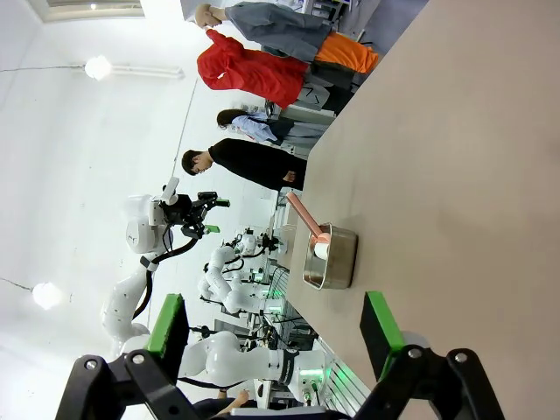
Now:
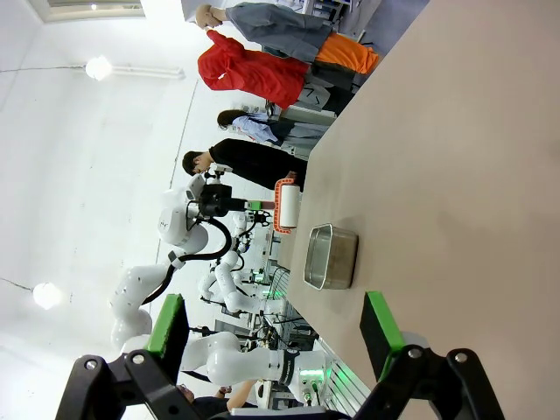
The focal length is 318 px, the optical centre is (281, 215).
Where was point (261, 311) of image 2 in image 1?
[260, 311]
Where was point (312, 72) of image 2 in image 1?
[312, 71]
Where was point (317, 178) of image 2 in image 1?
[316, 178]
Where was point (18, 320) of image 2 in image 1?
[18, 320]
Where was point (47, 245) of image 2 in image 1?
[47, 245]
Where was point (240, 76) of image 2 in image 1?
[239, 76]
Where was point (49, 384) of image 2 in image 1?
[49, 384]
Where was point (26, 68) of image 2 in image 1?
[26, 68]
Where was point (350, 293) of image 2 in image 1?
[350, 293]
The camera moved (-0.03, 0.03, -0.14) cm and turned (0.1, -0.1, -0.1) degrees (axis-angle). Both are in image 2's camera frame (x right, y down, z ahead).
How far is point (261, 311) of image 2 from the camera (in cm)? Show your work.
In image 1: (260, 311)
Lens distortion: small
Without the rotation = (260, 311) rotated by (-0.1, 0.1, 0.1) degrees = (260, 312)
Disparity in x = 260 - 261 = -1 px, too small to triangulate
Depth ≈ 216.7 cm
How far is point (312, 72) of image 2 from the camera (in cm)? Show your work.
In image 1: (312, 71)
Lens distortion: too large to triangulate
Depth ≈ 227.3 cm
